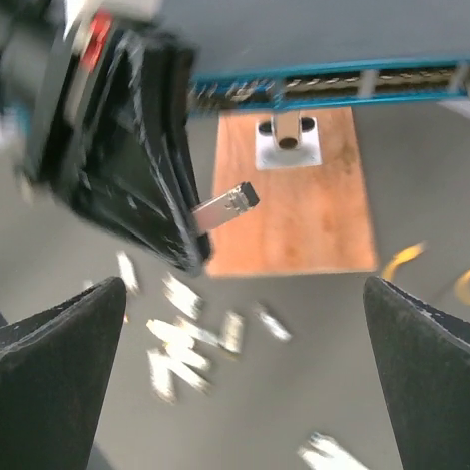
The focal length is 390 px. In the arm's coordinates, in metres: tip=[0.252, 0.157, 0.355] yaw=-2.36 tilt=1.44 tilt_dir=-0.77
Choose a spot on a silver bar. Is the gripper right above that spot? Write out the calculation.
Silver bar: pixel (240, 199)
Where the gripper would land: (276, 415)
Offset right in the picture ≈ -0.006 m
Offset up in the picture ≈ 0.061 m
Picture right, in the arm's axes = (cos(yaw), sin(yaw)) = (cos(-2.36), sin(-2.36)) = (-0.710, -0.704)
Picture up, in the arm's axes = (-sin(yaw), cos(yaw)) = (0.704, -0.710)
Move = offset right · picture right + offset up · picture up = -0.006 · (-0.710, -0.704) + 0.061 · (0.704, -0.710) = (0.047, -0.039) m
Goal = tip + move = (0.252, 0.157) + (0.047, -0.039) = (0.299, 0.118) m
Length of the move = √(0.047² + (-0.039)²) = 0.061 m
Lined up (within 0.02 m)? 0.061 ≥ 0.02, so no
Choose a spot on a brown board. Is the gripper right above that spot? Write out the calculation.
Brown board: pixel (309, 224)
Where the gripper would land: (276, 415)
Offset right in the picture ≈ 0.053 m
Offset up in the picture ≈ 0.241 m
Picture right, in the arm's axes = (cos(yaw), sin(yaw)) = (cos(-2.36), sin(-2.36)) = (-0.710, -0.704)
Picture up, in the arm's axes = (-sin(yaw), cos(yaw)) = (0.704, -0.710)
Move = offset right · picture right + offset up · picture up = 0.053 · (-0.710, -0.704) + 0.241 · (0.704, -0.710) = (0.132, -0.208) m
Goal = tip + move = (0.252, 0.157) + (0.132, -0.208) = (0.384, -0.051) m
Length of the move = √(0.132² + (-0.208)²) = 0.246 m
Lined up (within 0.02 m)? 0.246 ≥ 0.02, so no
